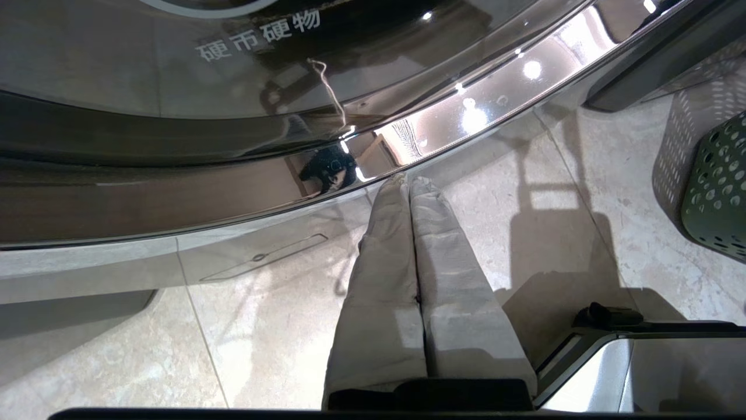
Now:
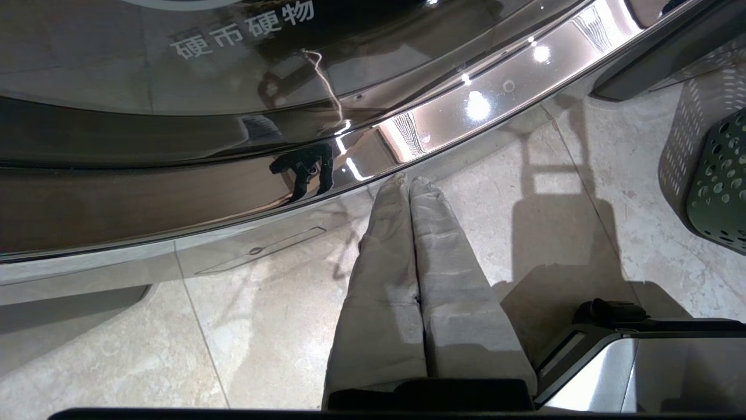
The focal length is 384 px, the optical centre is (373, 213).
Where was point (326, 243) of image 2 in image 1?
[327, 251]
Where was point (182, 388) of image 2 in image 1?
[184, 397]
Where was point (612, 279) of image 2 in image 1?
[610, 285]
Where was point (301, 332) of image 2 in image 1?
[302, 339]
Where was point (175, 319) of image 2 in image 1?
[178, 328]
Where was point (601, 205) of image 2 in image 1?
[597, 213]
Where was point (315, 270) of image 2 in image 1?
[317, 279]
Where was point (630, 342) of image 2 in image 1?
[626, 342]
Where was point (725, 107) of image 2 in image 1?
[715, 117]
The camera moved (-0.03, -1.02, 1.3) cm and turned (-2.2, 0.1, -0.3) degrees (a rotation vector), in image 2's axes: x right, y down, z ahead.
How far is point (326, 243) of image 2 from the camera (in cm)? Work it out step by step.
Match in image 1: (327, 251)
Lens distortion: small
Without the rotation = (327, 251) rotated by (2.2, -0.1, 0.3) degrees = (326, 236)
Shift in y = 236 - 243 = -7 px, too small to triangulate
Depth ≈ 62.8 cm
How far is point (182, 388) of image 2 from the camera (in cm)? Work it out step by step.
Match in image 1: (184, 397)
Lens distortion: small
Without the rotation = (184, 397) rotated by (2.2, -0.1, 0.3) degrees = (186, 378)
Shift in y = 378 - 388 = -10 px
Pixels from centre = 378 - 213 = 165 px
Depth = (focal length · move down - pixels from centre · move ahead) / shift = (384 · (-1.02) - 165 · 1.3) / (-10) = (-391.68 - 214.5) / (-10) = -606.18 / (-10) = 60.6 cm
